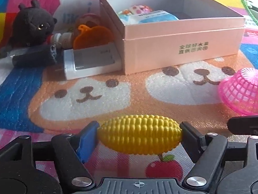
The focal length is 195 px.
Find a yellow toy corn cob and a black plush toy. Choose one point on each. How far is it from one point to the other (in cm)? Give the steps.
Yellow toy corn cob: pixel (139, 134), depth ≈ 12.4 cm
Black plush toy: pixel (32, 24), depth ≈ 28.9 cm
Offset across the image ≈ 22.1 cm
Depth offset = 28.9 - 12.4 = 16.5 cm
Distance = sqrt(offset across the image^2 + depth offset^2) = sqrt(22.1^2 + 16.5^2) = 27.6 cm
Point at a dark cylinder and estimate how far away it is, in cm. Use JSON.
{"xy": [33, 57], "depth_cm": 26.4}
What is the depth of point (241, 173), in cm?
6.0
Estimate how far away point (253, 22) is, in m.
0.434
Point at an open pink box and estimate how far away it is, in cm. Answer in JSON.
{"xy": [180, 41], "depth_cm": 24.5}
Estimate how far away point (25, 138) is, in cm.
8.7
